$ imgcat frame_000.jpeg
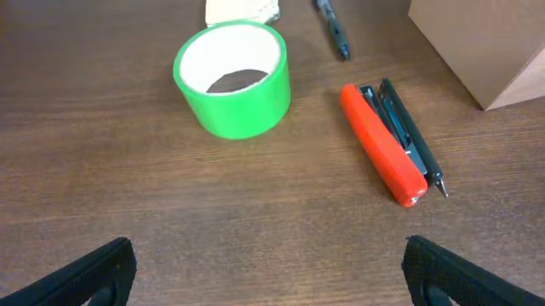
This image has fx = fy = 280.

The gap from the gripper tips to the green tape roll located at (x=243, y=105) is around 12.5 cm.
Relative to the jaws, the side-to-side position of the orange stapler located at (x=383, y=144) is 7.7 cm right.
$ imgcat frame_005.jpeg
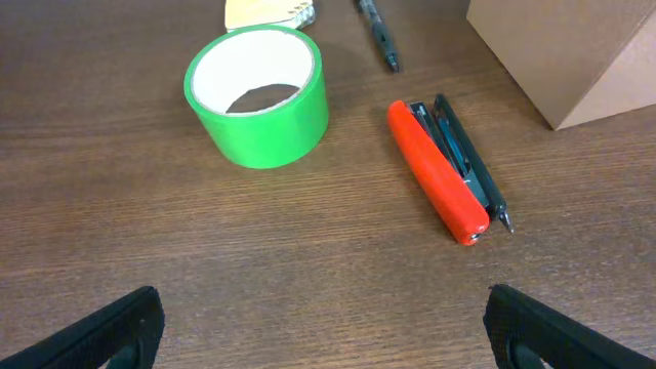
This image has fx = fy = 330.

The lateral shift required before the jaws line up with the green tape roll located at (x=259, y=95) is 5.6 cm left.
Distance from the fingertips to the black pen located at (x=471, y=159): 14.7 cm.
